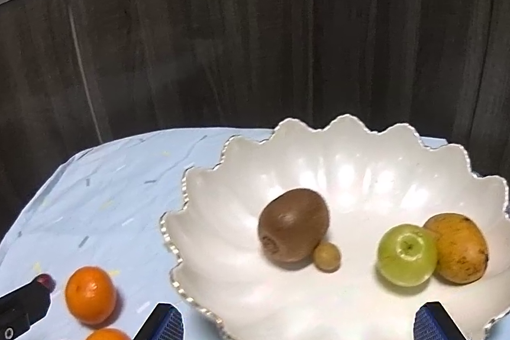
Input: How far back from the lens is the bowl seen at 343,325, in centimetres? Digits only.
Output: 26
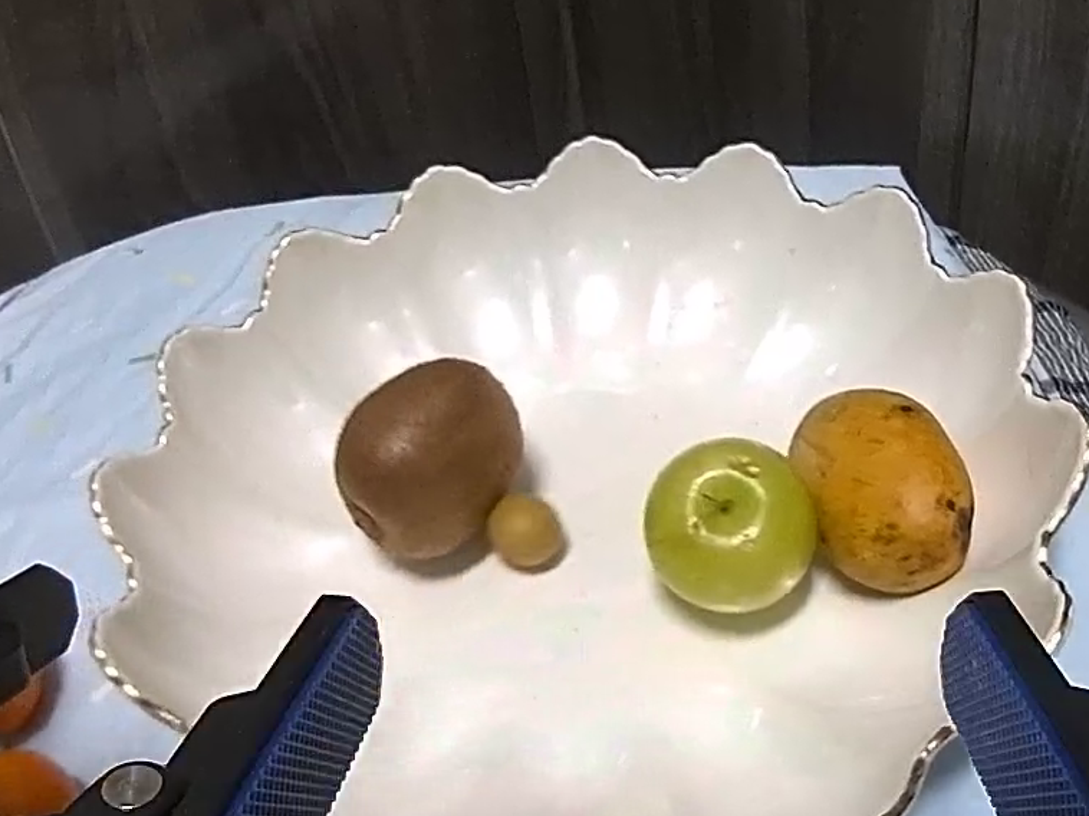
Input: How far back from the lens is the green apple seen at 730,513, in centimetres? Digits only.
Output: 23
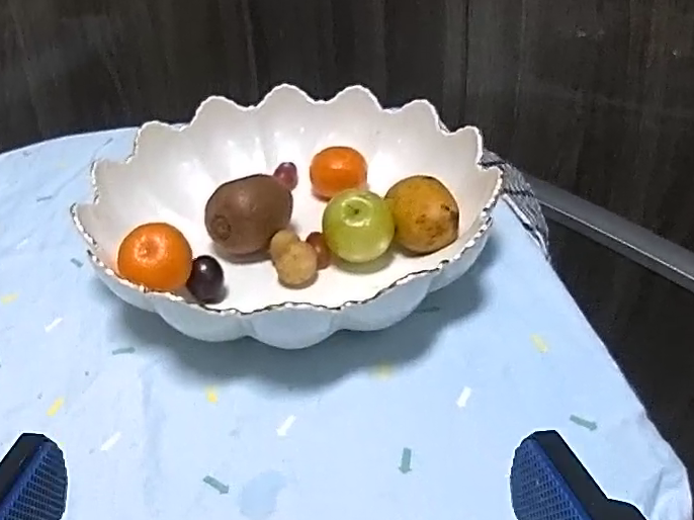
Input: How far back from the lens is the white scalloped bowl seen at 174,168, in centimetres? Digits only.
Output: 50
